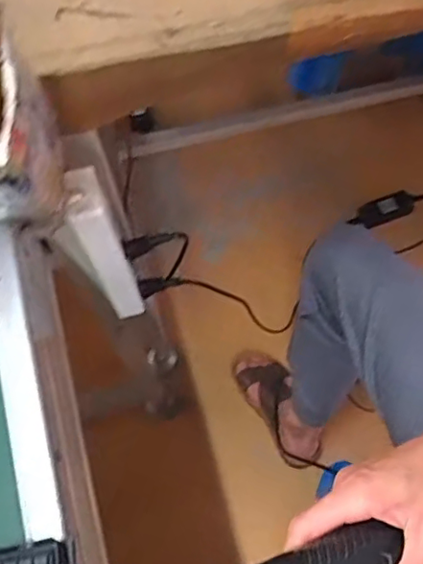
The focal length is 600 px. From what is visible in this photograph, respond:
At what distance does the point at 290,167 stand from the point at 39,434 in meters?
1.201

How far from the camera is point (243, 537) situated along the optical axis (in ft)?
3.601

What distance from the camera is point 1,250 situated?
482 millimetres

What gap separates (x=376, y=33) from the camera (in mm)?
595

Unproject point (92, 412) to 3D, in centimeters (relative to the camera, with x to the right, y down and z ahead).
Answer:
(-20.7, 24.0, 106.6)

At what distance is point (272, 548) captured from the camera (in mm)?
1100

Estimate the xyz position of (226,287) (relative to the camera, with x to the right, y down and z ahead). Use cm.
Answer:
(4.0, 2.2, 133.8)

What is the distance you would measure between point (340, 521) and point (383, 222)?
3.649 ft

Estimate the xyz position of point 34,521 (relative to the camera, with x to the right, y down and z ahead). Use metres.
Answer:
(-0.116, 0.160, 0.388)

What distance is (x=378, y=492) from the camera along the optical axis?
0.361 meters

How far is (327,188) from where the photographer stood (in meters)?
1.573

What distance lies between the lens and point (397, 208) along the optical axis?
1365mm

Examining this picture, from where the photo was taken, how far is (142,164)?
4.211 ft

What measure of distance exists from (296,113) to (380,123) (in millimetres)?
222

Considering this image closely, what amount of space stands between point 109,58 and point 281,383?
764 mm

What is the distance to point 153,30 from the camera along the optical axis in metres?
0.546
